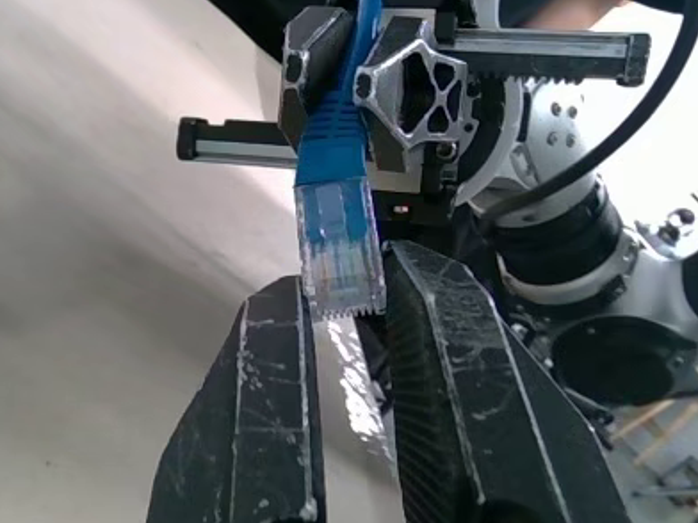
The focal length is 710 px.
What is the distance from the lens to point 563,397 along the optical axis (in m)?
0.07

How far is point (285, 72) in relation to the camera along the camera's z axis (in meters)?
0.11

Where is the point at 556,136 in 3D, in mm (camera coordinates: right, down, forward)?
(87, -53, 305)

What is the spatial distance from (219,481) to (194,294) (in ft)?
0.64

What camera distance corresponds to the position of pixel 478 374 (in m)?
0.07

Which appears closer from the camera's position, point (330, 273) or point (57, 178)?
point (330, 273)

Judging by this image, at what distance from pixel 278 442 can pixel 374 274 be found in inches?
1.27

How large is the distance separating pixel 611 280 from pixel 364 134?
26.1 centimetres

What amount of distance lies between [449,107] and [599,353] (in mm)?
241

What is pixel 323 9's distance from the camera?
12.1 centimetres

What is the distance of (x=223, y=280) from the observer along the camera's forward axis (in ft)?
0.91

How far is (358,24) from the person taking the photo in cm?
12.1

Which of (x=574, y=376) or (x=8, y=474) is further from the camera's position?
(x=574, y=376)

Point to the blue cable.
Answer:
(333, 203)

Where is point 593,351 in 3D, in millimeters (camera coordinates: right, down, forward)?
(117, 43, 349)

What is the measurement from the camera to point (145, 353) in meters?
0.20

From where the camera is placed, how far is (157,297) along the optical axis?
0.748 feet

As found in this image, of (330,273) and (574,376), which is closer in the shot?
(330,273)
